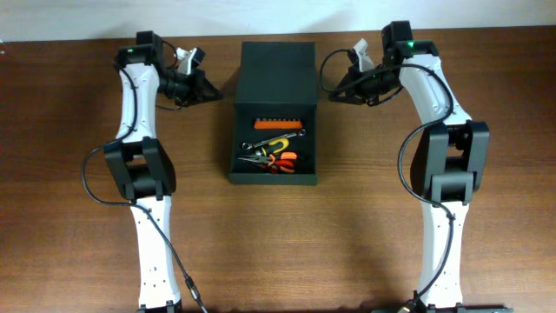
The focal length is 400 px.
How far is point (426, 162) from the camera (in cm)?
61.3
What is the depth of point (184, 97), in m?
0.918
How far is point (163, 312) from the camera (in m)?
0.683
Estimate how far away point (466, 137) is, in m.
0.627
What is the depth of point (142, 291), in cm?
69.3
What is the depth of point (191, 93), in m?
0.898
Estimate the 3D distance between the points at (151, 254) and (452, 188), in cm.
51.7
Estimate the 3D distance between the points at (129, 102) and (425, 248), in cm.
58.9
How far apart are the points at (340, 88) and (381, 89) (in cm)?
11.0
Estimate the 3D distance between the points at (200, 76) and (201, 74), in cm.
0.7
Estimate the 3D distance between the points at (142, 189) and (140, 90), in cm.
18.3
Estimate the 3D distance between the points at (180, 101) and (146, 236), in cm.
36.1
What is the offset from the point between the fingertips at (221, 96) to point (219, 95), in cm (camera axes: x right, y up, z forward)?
-0.3, 0.1, -0.9
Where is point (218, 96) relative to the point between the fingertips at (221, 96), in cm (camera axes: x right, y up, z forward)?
-0.5, -0.2, -1.2
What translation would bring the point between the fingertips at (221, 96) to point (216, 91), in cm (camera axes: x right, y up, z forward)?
-0.9, 0.8, -1.4
